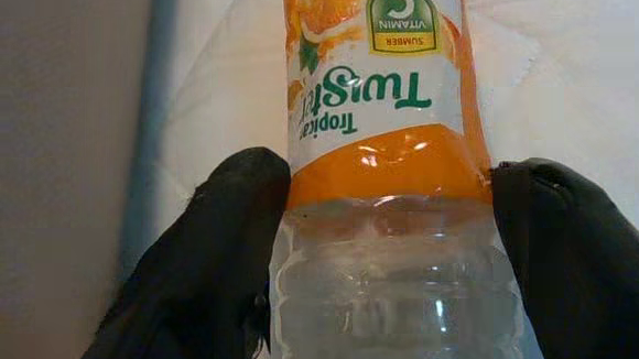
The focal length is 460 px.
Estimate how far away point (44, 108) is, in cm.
11.2
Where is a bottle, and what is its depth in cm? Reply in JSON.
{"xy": [400, 307], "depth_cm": 9.1}
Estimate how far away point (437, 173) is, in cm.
9.5
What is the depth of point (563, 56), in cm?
14.0
